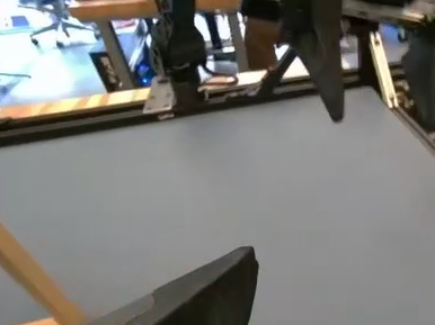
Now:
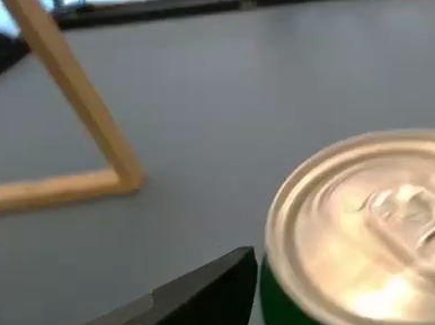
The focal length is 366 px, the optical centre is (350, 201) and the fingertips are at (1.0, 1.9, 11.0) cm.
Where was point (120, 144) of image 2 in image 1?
[56, 296]
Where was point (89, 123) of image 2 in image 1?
[26, 284]
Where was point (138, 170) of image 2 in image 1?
[76, 313]
